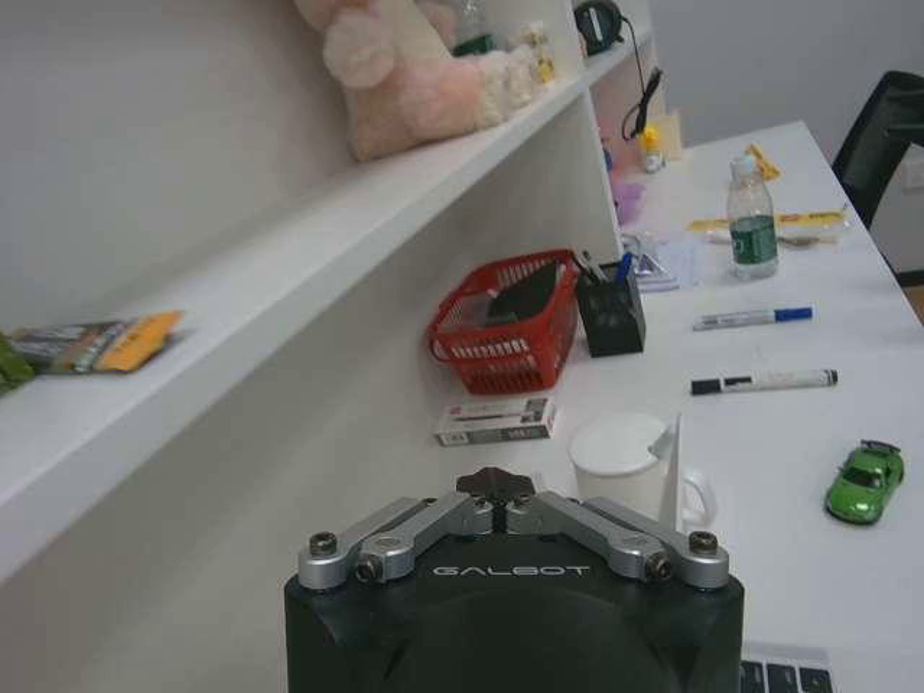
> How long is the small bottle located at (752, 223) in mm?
173 millimeters
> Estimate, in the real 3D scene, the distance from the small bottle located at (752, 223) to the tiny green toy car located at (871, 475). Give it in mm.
452 millimeters
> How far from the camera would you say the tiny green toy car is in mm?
454 millimeters
